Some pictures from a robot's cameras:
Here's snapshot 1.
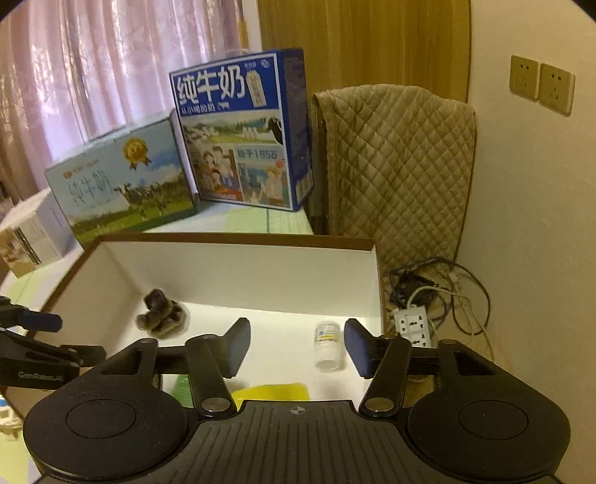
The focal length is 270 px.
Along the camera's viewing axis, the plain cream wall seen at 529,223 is 17.9 in out.
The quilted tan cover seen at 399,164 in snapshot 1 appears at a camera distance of 22.1 in.
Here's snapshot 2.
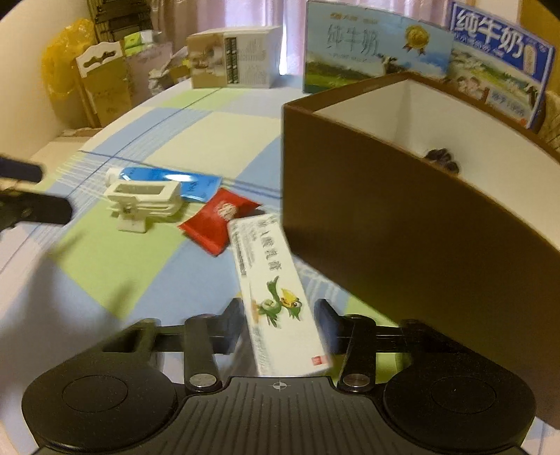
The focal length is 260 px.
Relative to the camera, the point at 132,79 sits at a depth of 33.0 in.
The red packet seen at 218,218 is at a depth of 8.4 in.
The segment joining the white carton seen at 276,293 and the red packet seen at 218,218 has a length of 4.0 in.
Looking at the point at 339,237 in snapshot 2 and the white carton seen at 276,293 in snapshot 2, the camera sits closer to the white carton seen at 276,293 in snapshot 2.
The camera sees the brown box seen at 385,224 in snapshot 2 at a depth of 5.0 in.
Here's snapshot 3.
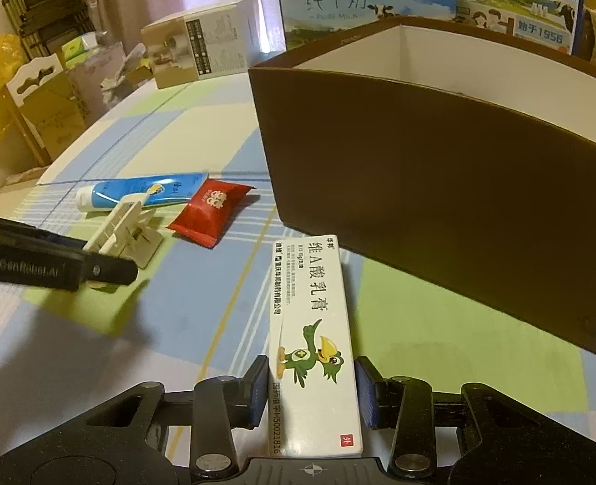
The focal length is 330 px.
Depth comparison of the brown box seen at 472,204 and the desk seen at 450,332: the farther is the desk.
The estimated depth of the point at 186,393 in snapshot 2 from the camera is 2.1 in.
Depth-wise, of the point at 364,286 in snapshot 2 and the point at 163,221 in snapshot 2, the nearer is the point at 364,286 in snapshot 2.
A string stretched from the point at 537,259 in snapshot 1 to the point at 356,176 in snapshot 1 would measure 17.9 in.
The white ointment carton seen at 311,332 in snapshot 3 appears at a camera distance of 5.4 in.
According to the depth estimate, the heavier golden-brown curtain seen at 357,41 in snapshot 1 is 16.8 in from the camera.
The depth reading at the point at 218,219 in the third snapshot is 9.9 in.
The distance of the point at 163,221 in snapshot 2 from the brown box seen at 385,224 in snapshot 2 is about 7.8 in.
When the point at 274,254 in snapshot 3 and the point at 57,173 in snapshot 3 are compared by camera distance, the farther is the point at 57,173 in snapshot 3.
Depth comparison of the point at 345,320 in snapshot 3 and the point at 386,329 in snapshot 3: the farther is the point at 386,329 in snapshot 3.
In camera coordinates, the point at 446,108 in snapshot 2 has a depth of 9.4 in.
